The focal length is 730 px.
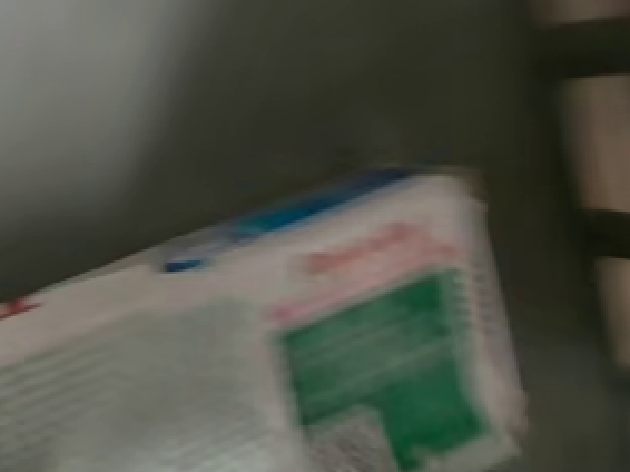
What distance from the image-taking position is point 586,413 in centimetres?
16.7

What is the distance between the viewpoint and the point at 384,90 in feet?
0.469

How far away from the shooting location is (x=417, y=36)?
0.466ft

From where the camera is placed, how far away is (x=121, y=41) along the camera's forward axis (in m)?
0.118

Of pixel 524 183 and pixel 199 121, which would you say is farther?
pixel 524 183

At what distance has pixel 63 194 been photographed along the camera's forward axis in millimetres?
118

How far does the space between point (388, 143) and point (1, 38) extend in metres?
0.075

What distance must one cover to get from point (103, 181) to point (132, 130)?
0.033ft

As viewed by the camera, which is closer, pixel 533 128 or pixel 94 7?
pixel 94 7

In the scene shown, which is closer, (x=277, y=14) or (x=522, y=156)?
(x=277, y=14)

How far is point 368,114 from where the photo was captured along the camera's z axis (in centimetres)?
14.3

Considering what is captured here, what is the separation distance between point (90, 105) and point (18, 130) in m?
0.013

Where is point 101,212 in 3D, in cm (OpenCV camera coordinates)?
(-3.7, -0.4, 12.1)

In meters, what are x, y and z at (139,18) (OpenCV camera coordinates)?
(-0.030, -0.036, 0.119)

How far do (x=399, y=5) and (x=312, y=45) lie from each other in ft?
0.059

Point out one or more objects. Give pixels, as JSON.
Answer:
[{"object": "white packet", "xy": [121, 410]}]

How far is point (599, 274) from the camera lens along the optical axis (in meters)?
0.155

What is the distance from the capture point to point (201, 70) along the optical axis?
12.6cm
